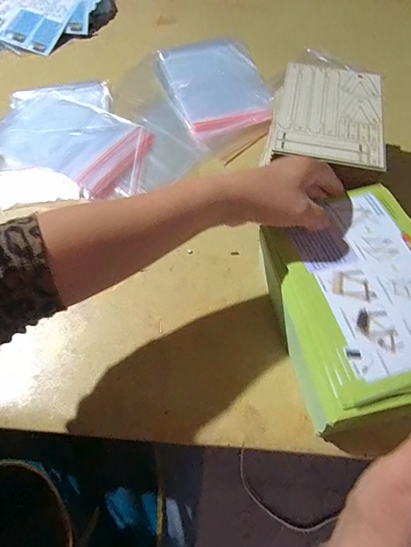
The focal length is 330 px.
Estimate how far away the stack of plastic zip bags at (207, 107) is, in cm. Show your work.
Endpoints: (166, 49), (230, 159)
True span: about 23.3 cm
Span in pixels = sqrt((230 - 166)^2 + (159 - 49)^2) = 127 px
Depth = focal length * true span / span in pixels = 330 * 23.3 / 127 = 60.5 cm
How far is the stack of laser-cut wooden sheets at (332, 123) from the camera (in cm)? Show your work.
Endpoints: (263, 161), (386, 160)
True span: about 15.8 cm
Span in pixels = sqrt((386 - 263)^2 + (161 - 160)^2) = 123 px
Depth = focal length * true span / span in pixels = 330 * 15.8 / 123 = 42.4 cm
